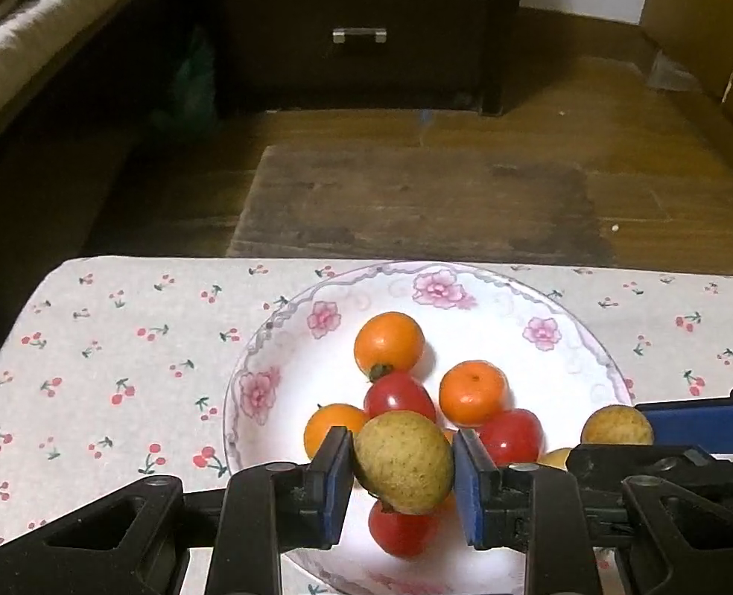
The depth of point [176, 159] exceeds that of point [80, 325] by 581 millimetres.
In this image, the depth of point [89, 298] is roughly 324 millimetres.
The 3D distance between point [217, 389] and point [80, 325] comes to 106 millimetres.
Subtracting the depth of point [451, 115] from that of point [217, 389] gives -737 millimetres.
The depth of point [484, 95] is 993 millimetres.
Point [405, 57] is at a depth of 935 millimetres.
